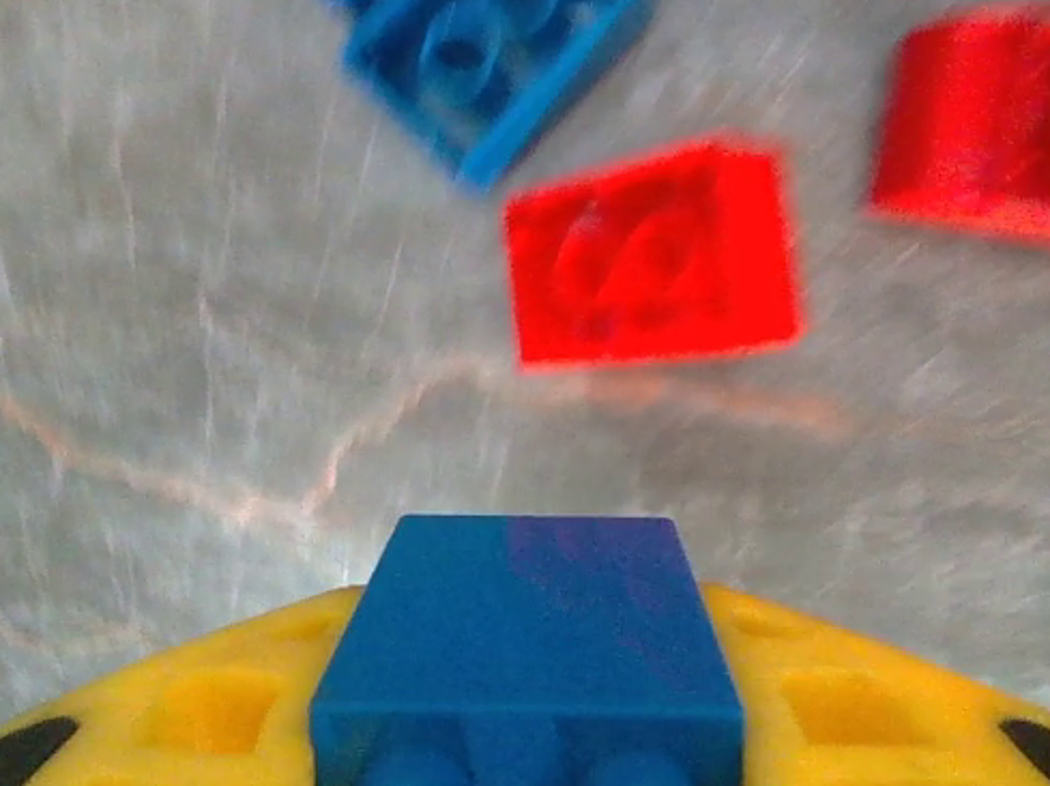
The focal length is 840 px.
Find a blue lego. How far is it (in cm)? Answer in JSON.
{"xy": [527, 683], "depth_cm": 6.0}
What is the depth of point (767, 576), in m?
0.15
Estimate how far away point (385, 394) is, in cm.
16.7
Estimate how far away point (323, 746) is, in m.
0.06
